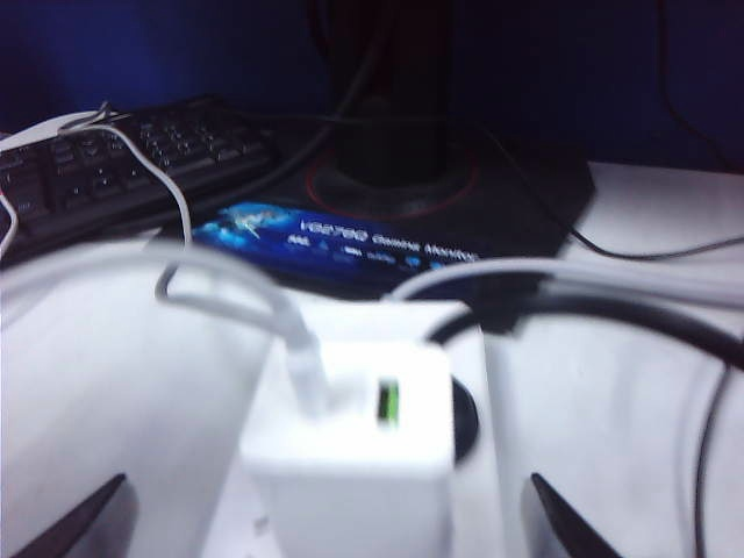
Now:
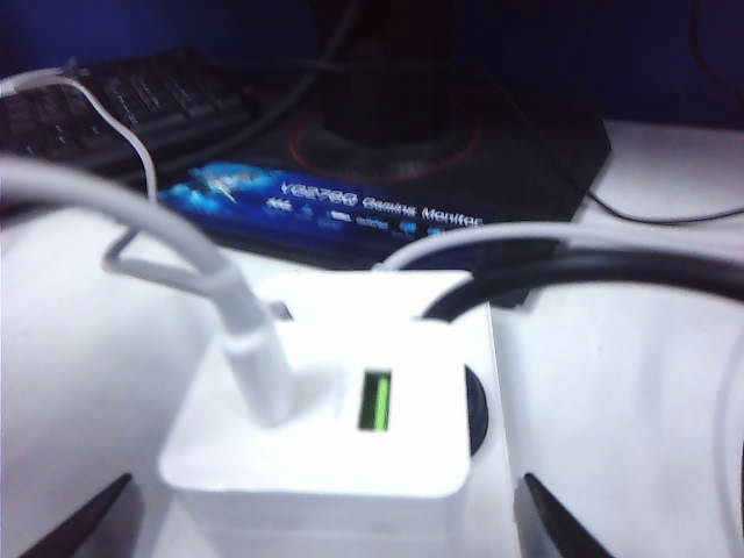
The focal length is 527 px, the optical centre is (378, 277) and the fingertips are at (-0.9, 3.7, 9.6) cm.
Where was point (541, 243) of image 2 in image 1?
[529, 276]
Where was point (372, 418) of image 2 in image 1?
[383, 414]
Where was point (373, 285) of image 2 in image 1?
[382, 313]
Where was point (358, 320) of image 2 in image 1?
[371, 343]
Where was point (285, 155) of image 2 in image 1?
[303, 195]
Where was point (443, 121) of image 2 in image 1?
[443, 166]
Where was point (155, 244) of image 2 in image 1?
[192, 278]
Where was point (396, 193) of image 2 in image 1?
[401, 230]
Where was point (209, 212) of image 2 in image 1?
[237, 247]
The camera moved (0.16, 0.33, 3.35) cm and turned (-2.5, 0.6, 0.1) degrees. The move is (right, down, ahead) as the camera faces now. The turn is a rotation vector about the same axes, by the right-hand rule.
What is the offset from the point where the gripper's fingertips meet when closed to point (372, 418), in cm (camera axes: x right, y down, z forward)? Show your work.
In image 1: (383, 414)
Lens distortion: small
Without the rotation = (383, 414) rotated by (2.5, -0.6, -0.1) degrees = (378, 390)
Shift in y = 390 − 418 = -28 px
Pixels from centre = 390 − 277 = 113 px
Depth = (focal length × move down − pixels from centre × move ahead) / shift = (527 × 0.33 − 113 × 3.35) / (-28) = (173.91 − 378.55) / (-28) = -204.64 / (-28) = 7.3 cm
Right of the camera = (x − centre x) × depth / focal length = (372 − 378) × 7.3 / 527 = -0.1 cm
Down from the camera = (y − centre y) × depth / focal length = (418 − 277) × 7.3 / 527 = 2.0 cm
Offset = (right, down, depth) − fingertips = (-0.1, 2.0, 7.3) − (-0.9, 3.7, 9.6) = (0.8, -1.7, -2.3) cm
Between the fingers? no
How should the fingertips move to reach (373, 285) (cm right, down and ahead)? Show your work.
In image 1: (382, 313)
Lens distortion: small
Without the rotation = (382, 313) rotated by (2.5, -0.6, -0.1) degrees = (377, 290)
Shift in y = 290 − 285 = 5 px, too small to triangulate
Depth ≈ 20.0 cm
Right of the camera = (x − centre x) × depth / focal length = (373 − 378) × 20.0 / 527 = -0.2 cm
Down from the camera = (y − centre y) × depth / focal length = (285 − 277) × 20.0 / 527 = 0.3 cm
Offset = (right, down, depth) − fingertips = (-0.2, 0.3, 20.0) − (-0.9, 3.7, 9.6) = (0.7, -3.4, 10.4) cm
Between the fingers? no
